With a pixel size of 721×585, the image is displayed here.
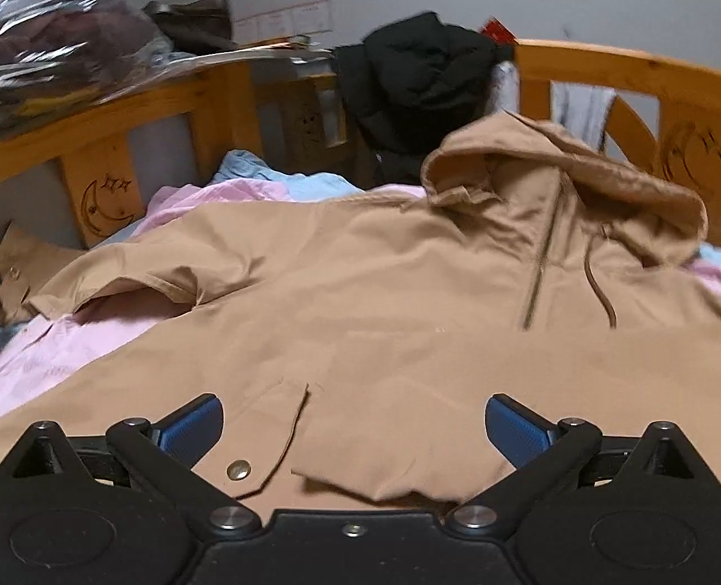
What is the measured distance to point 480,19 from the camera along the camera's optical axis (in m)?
1.655

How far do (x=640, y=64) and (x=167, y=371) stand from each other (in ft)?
1.902

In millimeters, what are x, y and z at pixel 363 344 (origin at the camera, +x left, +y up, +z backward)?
(-2, -40, -319)

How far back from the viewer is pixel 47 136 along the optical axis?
419mm

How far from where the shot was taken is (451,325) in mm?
327

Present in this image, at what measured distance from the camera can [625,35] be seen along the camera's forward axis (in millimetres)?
1318

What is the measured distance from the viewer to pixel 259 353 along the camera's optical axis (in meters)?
0.315

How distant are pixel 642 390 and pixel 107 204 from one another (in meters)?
0.678

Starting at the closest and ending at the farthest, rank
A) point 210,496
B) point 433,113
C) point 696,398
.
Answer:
point 210,496, point 696,398, point 433,113

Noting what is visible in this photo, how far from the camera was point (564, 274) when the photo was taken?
0.345 metres

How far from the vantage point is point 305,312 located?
13.97 inches

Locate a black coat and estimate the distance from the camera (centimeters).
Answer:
(416,76), 73.1 centimeters

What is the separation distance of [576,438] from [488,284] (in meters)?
0.286

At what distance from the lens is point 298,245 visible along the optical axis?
43.5 cm

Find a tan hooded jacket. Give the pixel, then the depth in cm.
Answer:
(405,304), 35.4 cm

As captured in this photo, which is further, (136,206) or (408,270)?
(136,206)

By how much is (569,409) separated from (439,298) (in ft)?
0.495

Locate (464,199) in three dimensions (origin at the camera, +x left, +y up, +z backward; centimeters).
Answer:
(-9.9, 8.9, -38.1)

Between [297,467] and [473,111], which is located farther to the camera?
[473,111]
